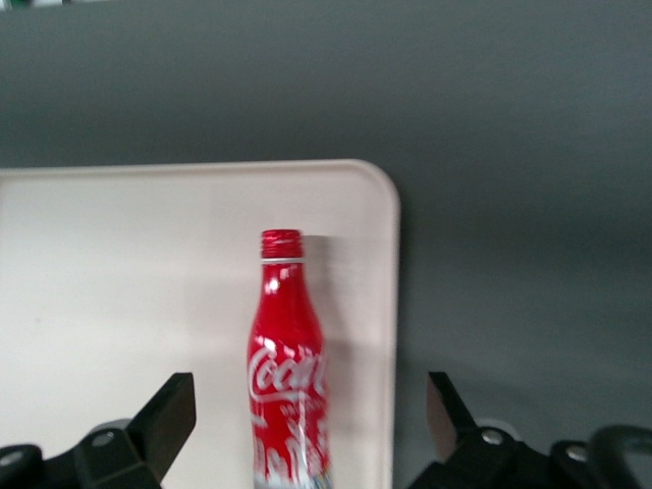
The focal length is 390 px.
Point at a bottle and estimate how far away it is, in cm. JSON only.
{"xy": [286, 356], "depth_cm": 24.4}
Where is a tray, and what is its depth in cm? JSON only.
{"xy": [129, 267], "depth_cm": 33.4}
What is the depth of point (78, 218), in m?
0.349
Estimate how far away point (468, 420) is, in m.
0.106
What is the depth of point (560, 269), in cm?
26.2
